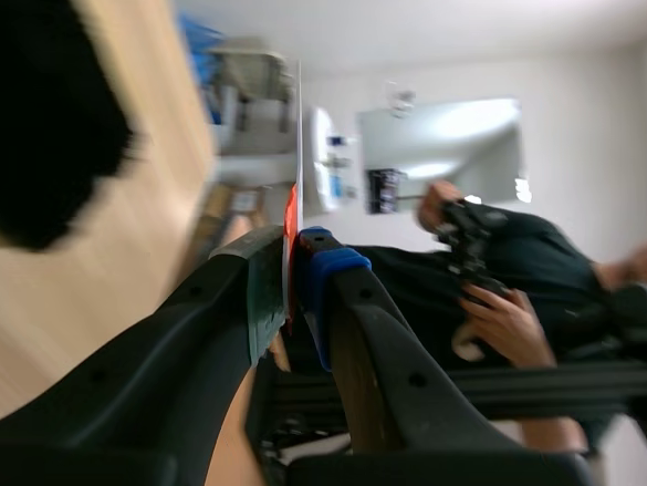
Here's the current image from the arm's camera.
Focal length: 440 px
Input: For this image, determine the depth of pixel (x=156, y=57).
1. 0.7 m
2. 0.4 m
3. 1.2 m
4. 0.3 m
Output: 2
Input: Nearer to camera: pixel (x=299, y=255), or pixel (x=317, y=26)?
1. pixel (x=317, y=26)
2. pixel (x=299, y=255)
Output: 2
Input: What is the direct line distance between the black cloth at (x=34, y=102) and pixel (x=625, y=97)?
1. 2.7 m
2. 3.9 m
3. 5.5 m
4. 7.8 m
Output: 1
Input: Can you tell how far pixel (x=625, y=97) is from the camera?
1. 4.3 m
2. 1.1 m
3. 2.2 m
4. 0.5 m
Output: 3
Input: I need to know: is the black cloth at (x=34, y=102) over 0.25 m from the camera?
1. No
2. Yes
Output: 1
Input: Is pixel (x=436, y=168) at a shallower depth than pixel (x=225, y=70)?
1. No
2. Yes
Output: 1
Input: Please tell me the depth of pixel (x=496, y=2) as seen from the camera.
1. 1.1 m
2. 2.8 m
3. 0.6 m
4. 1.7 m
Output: 4
